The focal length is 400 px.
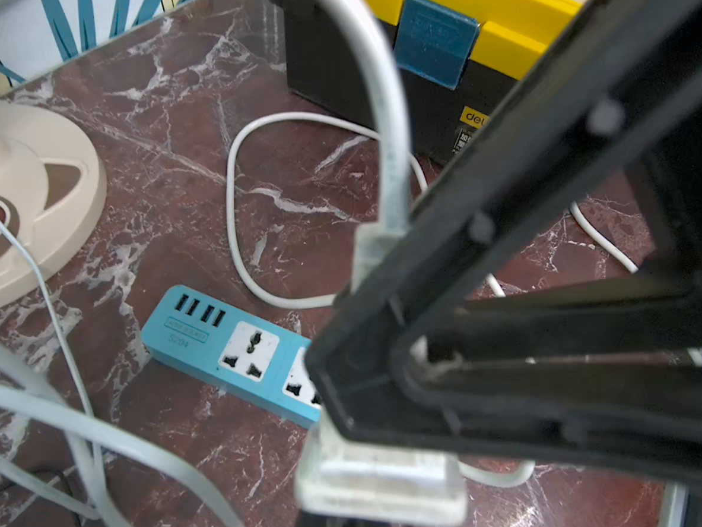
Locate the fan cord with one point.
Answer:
(392,148)

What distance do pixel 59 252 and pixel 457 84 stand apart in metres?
0.369

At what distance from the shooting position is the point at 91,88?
0.442 metres

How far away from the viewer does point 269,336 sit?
29.9 centimetres

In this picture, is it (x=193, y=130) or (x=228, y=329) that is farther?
(x=193, y=130)

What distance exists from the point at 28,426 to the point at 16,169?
208mm

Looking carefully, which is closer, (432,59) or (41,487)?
(41,487)

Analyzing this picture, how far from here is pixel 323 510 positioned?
7.5cm

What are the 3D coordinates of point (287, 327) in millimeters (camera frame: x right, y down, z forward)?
(-54, 49, 336)

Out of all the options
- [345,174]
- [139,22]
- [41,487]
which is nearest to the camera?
[41,487]

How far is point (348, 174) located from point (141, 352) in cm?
25.2

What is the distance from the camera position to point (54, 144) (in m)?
0.369

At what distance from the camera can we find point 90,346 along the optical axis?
12.12 inches

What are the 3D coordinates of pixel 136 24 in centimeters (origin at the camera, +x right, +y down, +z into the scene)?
(-30.4, -31.7, 54.1)

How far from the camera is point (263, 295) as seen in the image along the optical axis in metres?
0.341

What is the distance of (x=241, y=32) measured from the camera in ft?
1.736

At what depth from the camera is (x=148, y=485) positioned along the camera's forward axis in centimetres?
27.1

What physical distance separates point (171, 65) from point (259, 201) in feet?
0.762
